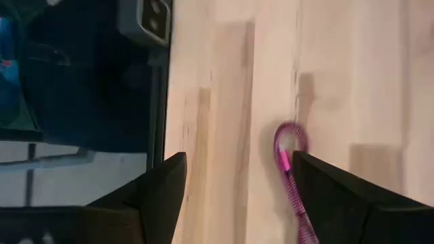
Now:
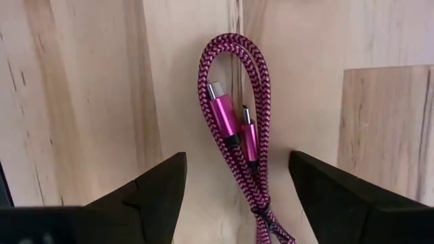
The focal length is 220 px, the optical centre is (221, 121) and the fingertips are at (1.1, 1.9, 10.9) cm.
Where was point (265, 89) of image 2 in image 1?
[307, 149]
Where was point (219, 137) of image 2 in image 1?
[281, 170]
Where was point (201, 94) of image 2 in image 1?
[274, 148]
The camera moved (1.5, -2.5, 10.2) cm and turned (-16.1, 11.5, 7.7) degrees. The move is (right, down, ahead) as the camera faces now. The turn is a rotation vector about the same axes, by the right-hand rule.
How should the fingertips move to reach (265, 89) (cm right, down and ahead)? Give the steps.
Same point in image 1: (307, 149)
Lens distortion: small
Without the rotation = (307, 149) rotated by (16.1, -11.5, -7.7) degrees = (258, 78)
Disparity in y = 78 - 89 = -11 px
Pixels from centre = 78 - 121 = -43 px
Depth = (focal length * move down - pixels from centre * move ahead) / disparity = (220 * (-2.5) - (-43) * 10.2) / (-11) = (-550 - (-438.6)) / (-11) = -111.4 / (-11) = 10.1 cm
Right of the camera = (x - centre x) * depth / focal length = (265 - 221) * 10.1 / 220 = 2.0 cm
Down from the camera = (y - centre y) * depth / focal length = (89 - 121) * 10.1 / 220 = -1.5 cm
From the fingertips = (right, down, depth) - fingertips = (2.0, -1.5, 10.1) - (1.1, 1.9, 10.9) = (0.9, -3.4, -0.8) cm
Would closing now pinch that exact spot? no
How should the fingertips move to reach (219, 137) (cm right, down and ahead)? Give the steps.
Same point in image 1: (281, 170)
Lens distortion: small
Without the rotation = (281, 170) rotated by (16.1, -11.5, -7.7) degrees = (236, 102)
Disparity in y = 102 - 137 = -35 px
Pixels from centre = 102 - 121 = -19 px
Depth = (focal length * move down - pixels from centre * move ahead) / disparity = (220 * (-2.5) - (-19) * 10.2) / (-35) = (-550 - (-193.8)) / (-35) = -356.2 / (-35) = 10.2 cm
Right of the camera = (x - centre x) * depth / focal length = (219 - 221) * 10.2 / 220 = -0.1 cm
Down from the camera = (y - centre y) * depth / focal length = (137 - 121) * 10.2 / 220 = 0.7 cm
From the fingertips = (right, down, depth) - fingertips = (-0.1, 0.7, 10.2) - (1.1, 1.9, 10.9) = (-1.2, -1.2, -0.7) cm
Would closing now pinch that exact spot? maybe
